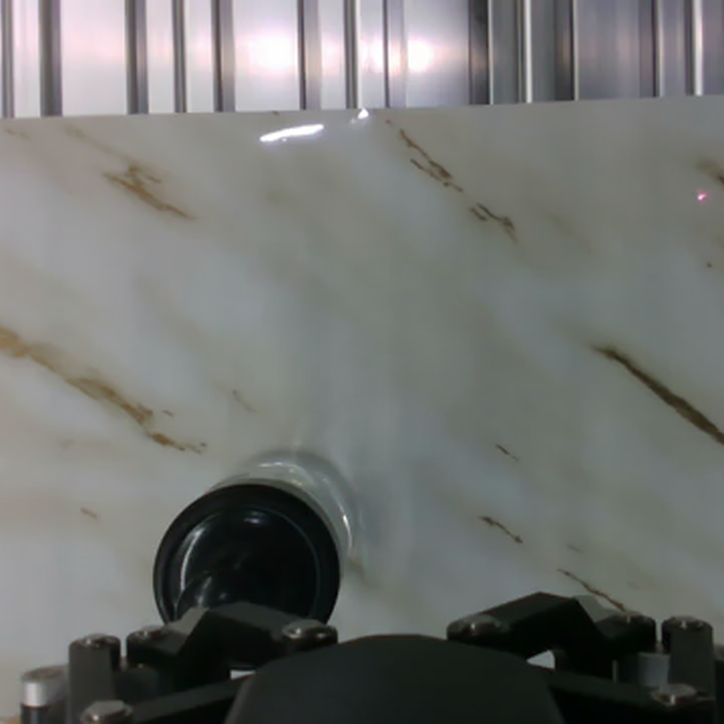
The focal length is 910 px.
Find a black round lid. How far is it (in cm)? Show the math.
Position in the image: (248, 552)
Edges: (157, 552), (336, 552)
Size in the image = 336 - 157 = 179 px
True size ≈ 6.3 cm
Distance from the camera = focal length × true size / size in the image = 910 × 6.3 / 179 = 32.0 cm
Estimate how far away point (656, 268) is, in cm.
43.4
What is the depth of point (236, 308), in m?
0.429
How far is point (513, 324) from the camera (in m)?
0.432
